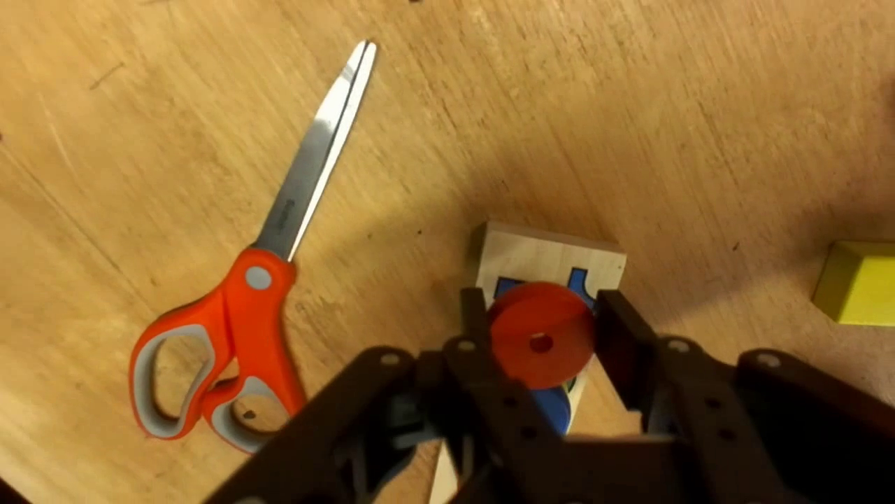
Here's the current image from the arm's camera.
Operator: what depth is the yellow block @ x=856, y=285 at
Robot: 186 mm.
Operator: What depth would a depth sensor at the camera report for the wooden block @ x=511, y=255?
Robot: 188 mm.
